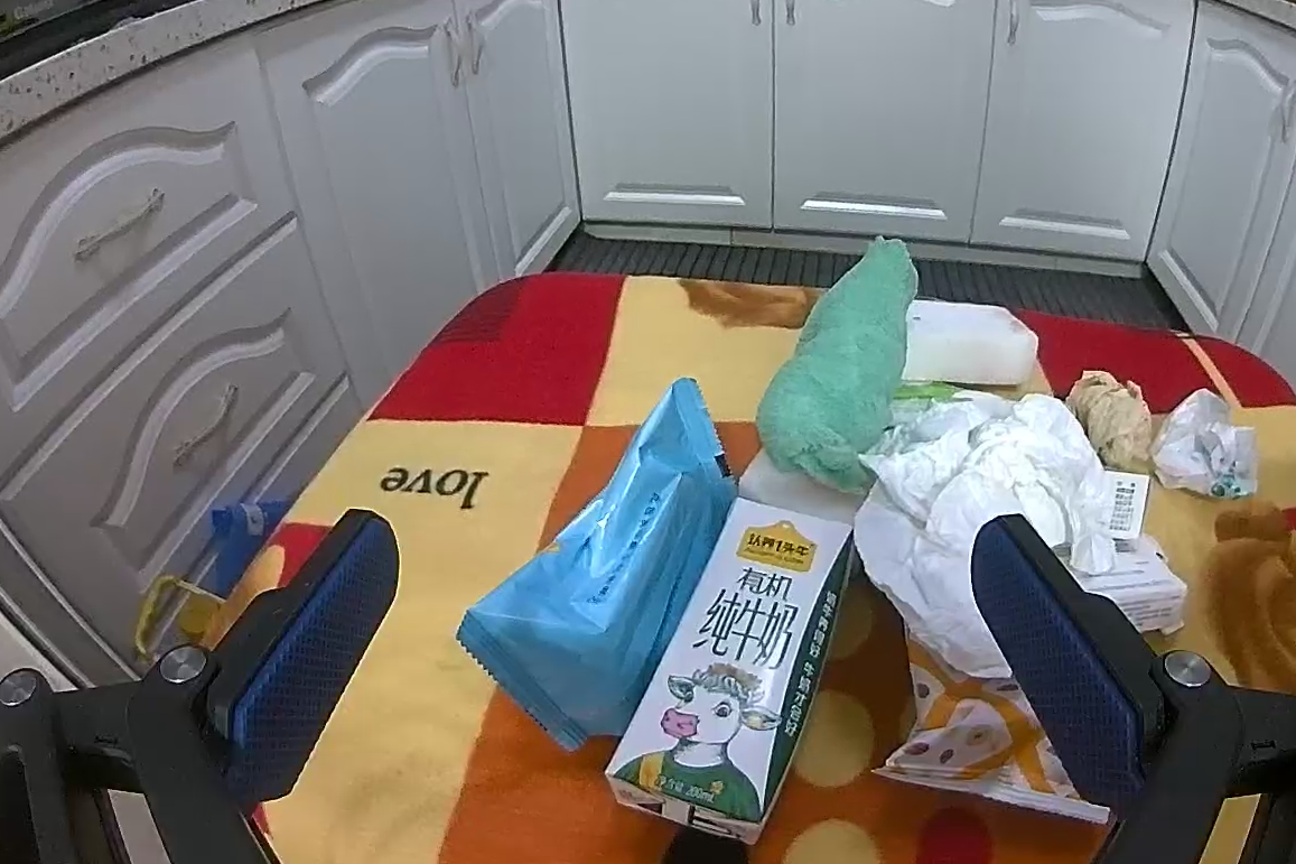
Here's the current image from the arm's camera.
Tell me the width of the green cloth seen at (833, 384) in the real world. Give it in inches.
It measures about 1.9 inches.
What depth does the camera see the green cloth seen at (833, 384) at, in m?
It's 0.266 meters away.
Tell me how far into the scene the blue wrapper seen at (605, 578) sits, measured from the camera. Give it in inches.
It's 8.0 inches away.
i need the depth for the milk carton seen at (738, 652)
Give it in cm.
That's 19.8 centimeters.
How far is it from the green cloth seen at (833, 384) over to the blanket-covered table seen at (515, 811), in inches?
They're about 7.8 inches apart.
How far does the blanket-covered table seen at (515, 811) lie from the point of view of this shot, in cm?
About 18.4 centimeters.
